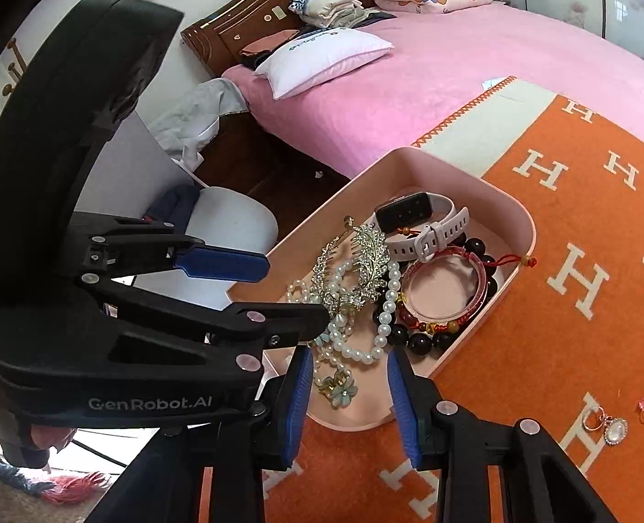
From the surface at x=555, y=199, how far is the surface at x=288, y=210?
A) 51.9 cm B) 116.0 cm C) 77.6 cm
B)
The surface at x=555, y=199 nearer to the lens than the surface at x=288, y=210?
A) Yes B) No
A)
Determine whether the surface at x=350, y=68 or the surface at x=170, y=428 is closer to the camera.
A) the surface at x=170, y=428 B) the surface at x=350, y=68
A)
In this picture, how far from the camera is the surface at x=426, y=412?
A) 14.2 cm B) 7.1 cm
B)
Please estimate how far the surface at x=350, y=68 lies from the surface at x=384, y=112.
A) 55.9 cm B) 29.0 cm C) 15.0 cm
B)
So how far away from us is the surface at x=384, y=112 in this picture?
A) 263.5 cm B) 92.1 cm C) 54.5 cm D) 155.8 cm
C)
